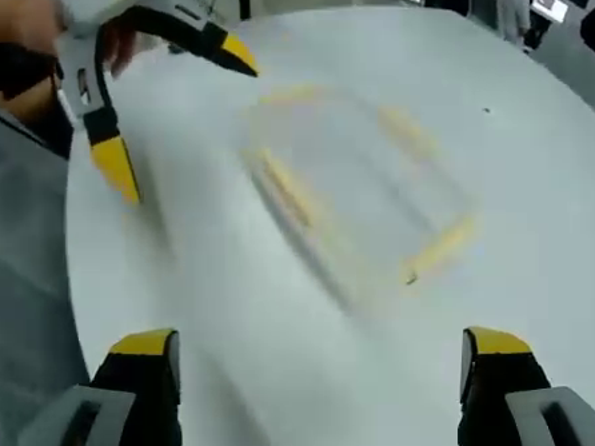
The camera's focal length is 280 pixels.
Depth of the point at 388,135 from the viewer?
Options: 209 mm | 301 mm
301 mm
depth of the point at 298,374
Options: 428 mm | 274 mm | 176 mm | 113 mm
176 mm
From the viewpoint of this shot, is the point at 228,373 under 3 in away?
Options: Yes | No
No
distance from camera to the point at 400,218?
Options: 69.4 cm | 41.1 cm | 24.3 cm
24.3 cm
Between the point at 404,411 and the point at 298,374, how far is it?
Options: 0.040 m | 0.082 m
0.082 m
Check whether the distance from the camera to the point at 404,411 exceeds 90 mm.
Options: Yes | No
Yes
